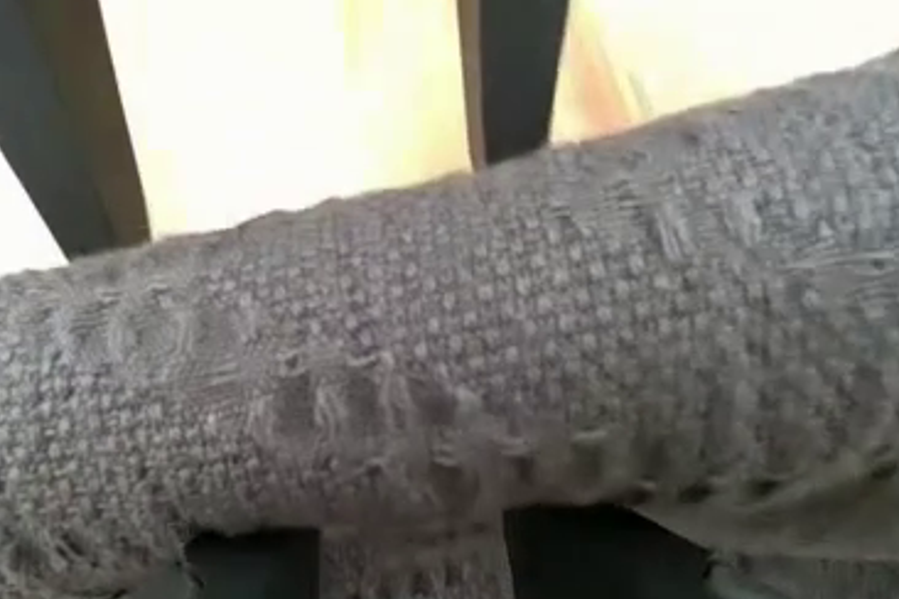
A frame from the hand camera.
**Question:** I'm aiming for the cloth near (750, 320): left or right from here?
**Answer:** In the photo, the cloth near (750, 320) is found to the right of the gripper.

